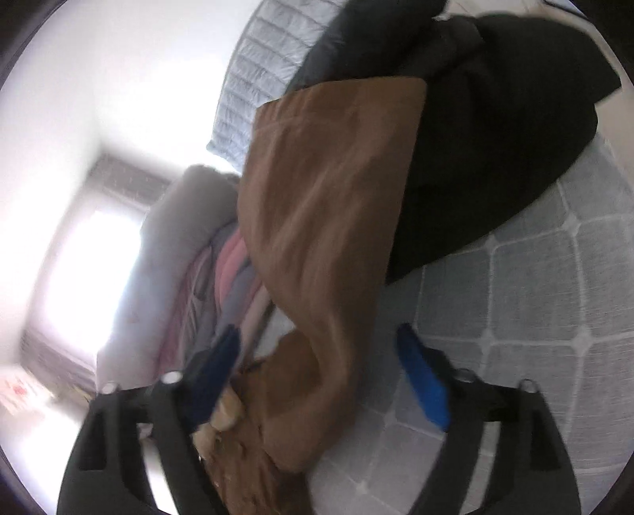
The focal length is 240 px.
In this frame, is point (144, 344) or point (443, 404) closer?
point (443, 404)

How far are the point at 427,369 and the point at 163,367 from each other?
2.333 feet

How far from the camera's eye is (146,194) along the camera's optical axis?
227.5 cm

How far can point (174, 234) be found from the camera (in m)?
0.524

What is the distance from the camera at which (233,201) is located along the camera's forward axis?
0.564 metres

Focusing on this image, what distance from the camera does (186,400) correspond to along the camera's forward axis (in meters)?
0.063

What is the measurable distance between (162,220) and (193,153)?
2.087 metres

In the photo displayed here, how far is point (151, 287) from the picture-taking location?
0.517 meters

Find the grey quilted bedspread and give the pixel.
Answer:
[535, 317]

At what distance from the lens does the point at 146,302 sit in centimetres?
51.6

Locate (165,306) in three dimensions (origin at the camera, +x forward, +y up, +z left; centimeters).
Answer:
(54.1, -10.6, 39.9)

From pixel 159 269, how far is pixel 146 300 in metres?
0.094

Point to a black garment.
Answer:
[495,131]

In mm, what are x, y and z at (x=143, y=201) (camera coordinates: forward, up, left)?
(2257, 761, 2051)

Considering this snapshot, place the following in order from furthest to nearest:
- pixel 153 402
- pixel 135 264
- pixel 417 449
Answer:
pixel 135 264
pixel 417 449
pixel 153 402

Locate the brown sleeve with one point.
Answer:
(325, 222)

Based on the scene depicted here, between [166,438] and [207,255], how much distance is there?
0.574 metres

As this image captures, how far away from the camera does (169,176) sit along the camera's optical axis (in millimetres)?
2456

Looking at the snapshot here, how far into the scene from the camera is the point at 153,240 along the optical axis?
520 mm

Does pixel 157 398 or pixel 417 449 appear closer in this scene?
pixel 157 398
